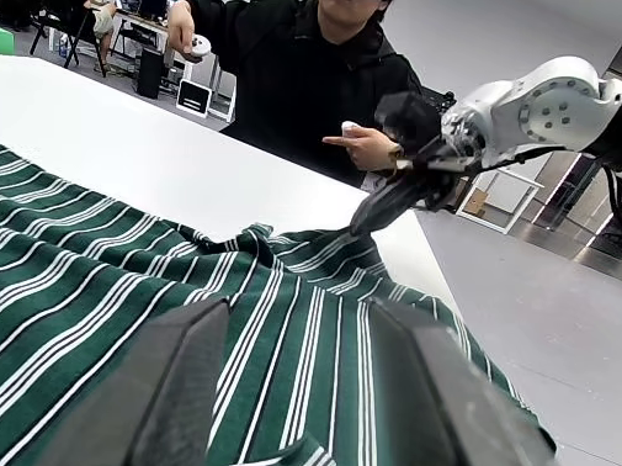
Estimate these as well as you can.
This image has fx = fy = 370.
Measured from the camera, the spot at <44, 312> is 7 in away.
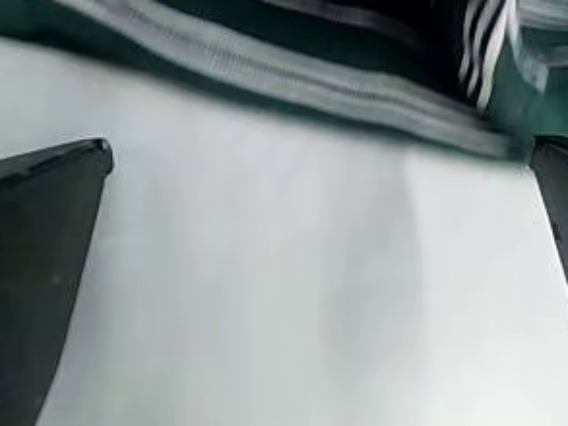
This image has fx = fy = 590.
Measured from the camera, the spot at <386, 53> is 5 in away.
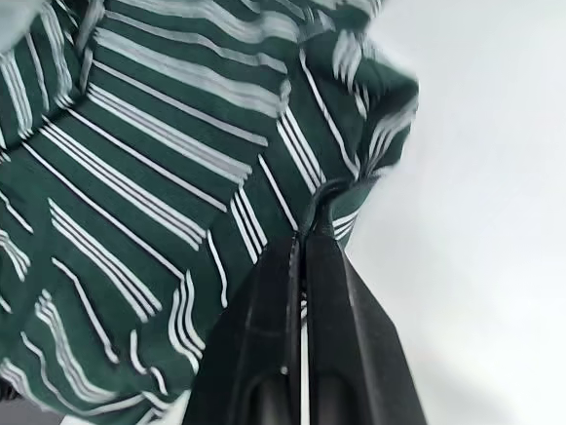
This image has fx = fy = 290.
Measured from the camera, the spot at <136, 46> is 8 in away.
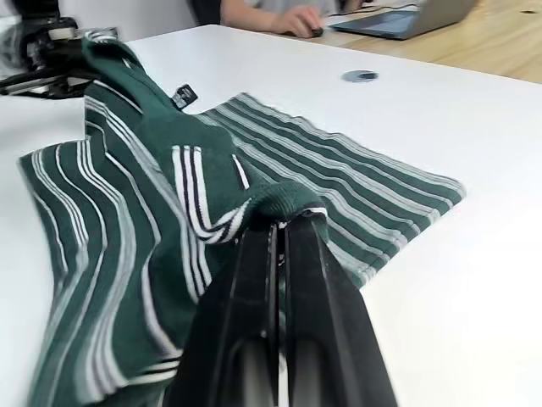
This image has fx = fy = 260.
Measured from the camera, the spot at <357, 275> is 6 in away.
